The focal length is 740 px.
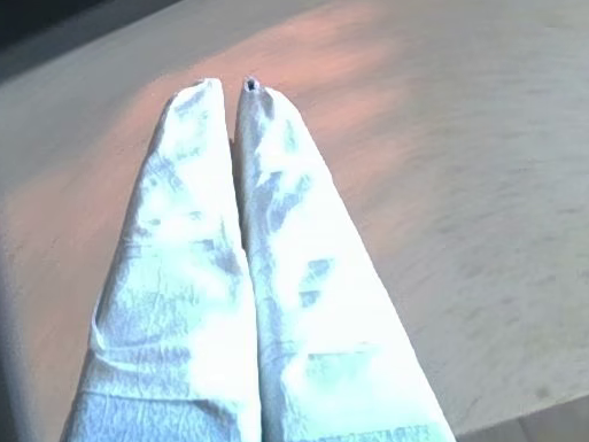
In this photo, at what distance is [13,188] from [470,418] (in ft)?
0.84

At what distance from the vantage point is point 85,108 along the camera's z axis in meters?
0.40

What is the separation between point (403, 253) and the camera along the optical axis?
371mm

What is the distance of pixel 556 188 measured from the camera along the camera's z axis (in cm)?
37.0

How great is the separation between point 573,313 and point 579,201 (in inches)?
2.02

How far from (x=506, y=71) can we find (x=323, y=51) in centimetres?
8.9

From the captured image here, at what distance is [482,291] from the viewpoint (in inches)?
14.42

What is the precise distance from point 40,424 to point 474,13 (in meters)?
0.30

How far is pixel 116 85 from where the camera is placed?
0.40 meters

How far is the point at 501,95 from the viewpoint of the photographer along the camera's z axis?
1.242ft

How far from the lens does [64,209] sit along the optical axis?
387mm

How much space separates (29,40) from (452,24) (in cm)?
22.0

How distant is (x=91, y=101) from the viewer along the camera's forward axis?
1.299ft

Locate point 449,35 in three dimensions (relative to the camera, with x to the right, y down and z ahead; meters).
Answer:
(0.076, -0.094, 0.386)

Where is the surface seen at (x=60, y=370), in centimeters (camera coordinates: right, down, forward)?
(-12.1, 7.7, 37.5)

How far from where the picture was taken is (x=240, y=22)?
397mm

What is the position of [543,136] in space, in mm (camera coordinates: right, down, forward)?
(115, -41, 374)
